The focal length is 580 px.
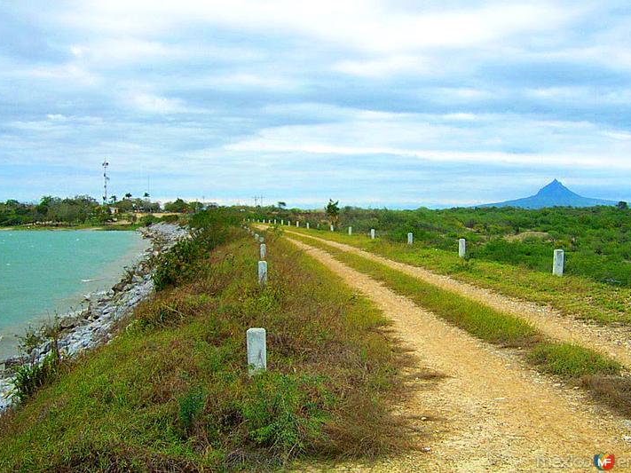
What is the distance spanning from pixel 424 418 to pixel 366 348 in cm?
217

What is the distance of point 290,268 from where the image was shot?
580 inches

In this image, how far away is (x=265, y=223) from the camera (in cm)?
6154

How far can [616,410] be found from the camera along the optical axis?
5.61 meters

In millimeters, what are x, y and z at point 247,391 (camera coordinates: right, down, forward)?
(-675, 1536, 5789)

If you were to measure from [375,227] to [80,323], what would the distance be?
84.7ft

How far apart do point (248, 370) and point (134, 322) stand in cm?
410

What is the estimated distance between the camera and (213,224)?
89.2 feet

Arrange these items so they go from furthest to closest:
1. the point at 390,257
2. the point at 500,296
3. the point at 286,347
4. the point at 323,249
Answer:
the point at 323,249 > the point at 390,257 > the point at 500,296 > the point at 286,347

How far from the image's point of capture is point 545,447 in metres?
4.86

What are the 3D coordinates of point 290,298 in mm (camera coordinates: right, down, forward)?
(-428, 1073, 10085)

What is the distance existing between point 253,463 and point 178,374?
1856 mm

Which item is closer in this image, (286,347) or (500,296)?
(286,347)

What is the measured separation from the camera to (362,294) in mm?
13374

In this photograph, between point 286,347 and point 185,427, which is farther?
point 286,347

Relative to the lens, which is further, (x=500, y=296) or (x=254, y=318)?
(x=500, y=296)

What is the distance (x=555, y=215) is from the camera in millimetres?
55746

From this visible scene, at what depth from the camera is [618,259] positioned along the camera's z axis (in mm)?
21395

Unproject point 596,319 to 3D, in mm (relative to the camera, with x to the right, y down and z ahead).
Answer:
(4549, 1350, 9319)

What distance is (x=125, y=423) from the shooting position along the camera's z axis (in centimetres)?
514

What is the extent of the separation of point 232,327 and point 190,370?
1.65 meters

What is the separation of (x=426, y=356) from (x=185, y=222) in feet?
210

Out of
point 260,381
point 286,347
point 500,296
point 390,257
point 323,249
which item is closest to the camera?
point 260,381
